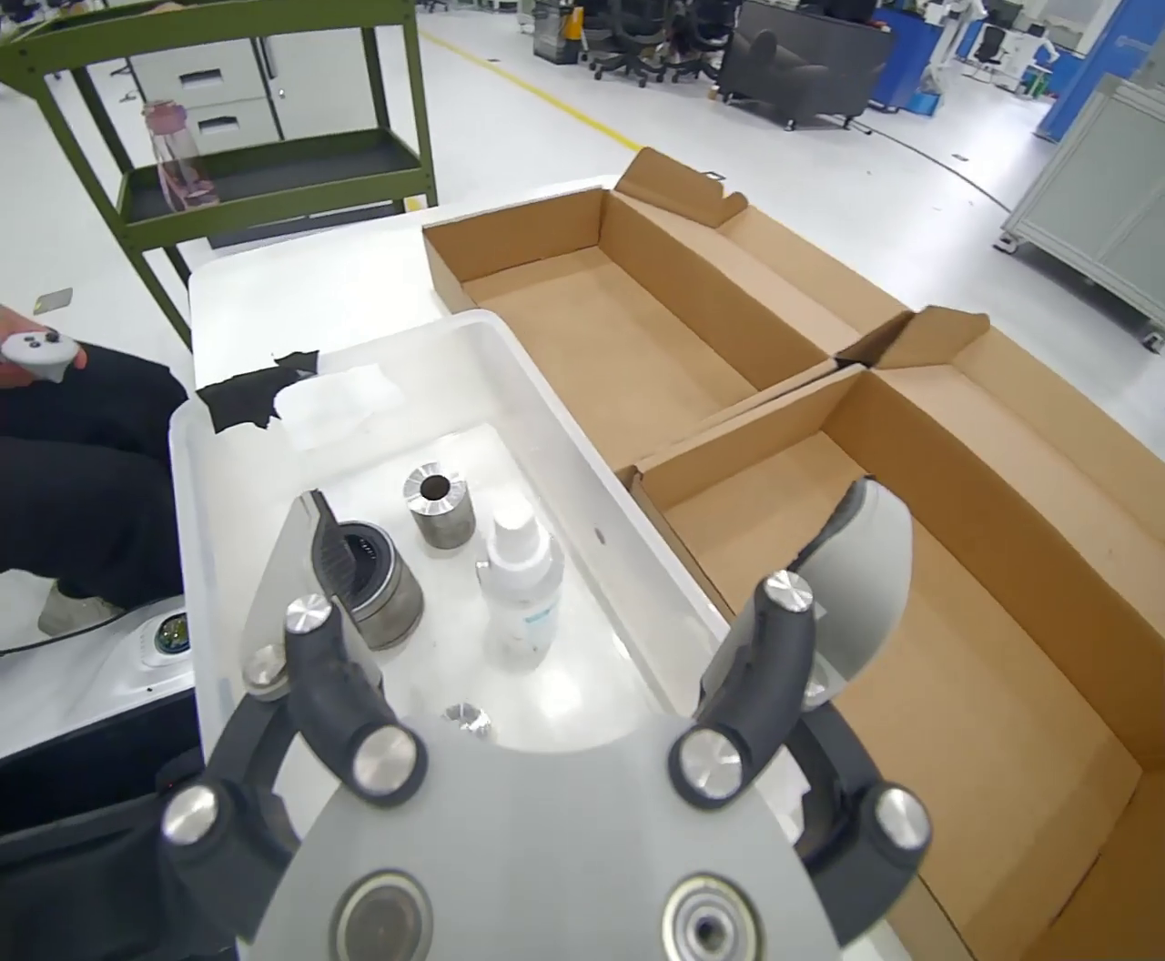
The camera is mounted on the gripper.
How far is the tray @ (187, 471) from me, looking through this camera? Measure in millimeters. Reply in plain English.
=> The distance between the lens and the tray @ (187, 471) is 214 mm.
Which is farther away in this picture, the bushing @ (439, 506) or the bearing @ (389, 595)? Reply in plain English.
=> Of the two, the bushing @ (439, 506) and the bearing @ (389, 595), the farther is the bushing.
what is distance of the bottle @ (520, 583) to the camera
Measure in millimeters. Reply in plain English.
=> The estimated depth of the bottle @ (520, 583) from the camera is 177 mm.
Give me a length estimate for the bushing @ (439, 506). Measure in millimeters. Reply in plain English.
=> Based on the photo, the length of the bushing @ (439, 506) is estimated at 60 mm.
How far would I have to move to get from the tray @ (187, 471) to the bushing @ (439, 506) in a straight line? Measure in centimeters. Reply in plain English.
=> The distance from the tray @ (187, 471) to the bushing @ (439, 506) is 12.5 cm.
